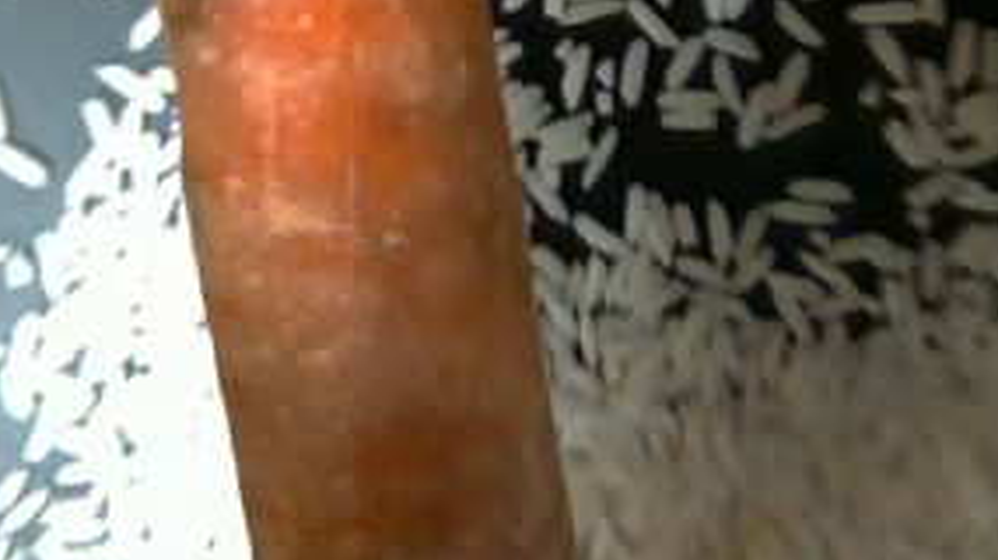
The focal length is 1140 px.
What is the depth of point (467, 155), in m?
0.065
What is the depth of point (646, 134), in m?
0.120
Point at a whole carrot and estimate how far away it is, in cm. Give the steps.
Position in the image: (358, 236)
Endpoints: (203, 273), (519, 225)
Size in pixels = √((519 − 203)² + (273 − 225)²) = 320 px
True size ≈ 1.9 cm
Depth = focal length × true size ÷ size in pixels = 1140 × 1.9 ÷ 320 = 6.8 cm
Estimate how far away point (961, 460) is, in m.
0.132
